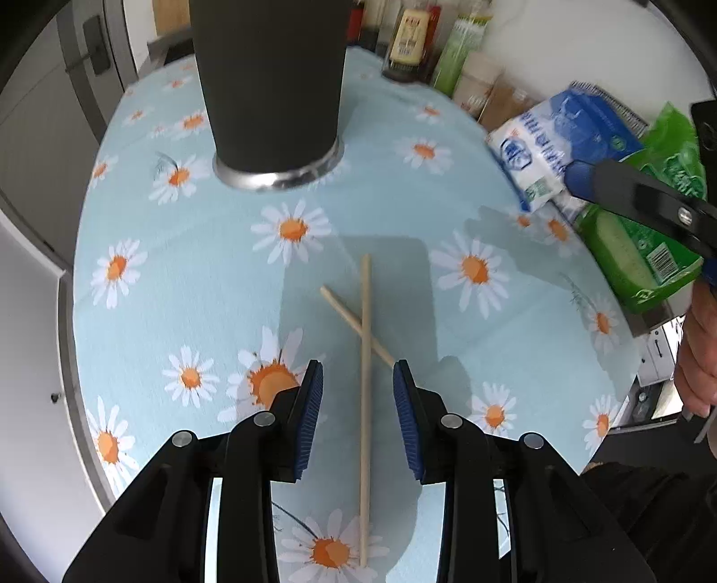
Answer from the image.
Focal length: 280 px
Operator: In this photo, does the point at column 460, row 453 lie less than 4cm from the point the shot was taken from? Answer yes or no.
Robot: No.
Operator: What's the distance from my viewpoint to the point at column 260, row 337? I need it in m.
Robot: 0.152m.
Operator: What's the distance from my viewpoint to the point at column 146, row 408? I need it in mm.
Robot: 122mm.
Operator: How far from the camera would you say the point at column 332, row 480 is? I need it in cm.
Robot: 12.6cm.
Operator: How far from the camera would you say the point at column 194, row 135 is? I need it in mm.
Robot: 218mm.
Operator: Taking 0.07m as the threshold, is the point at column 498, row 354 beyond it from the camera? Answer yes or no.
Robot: Yes.
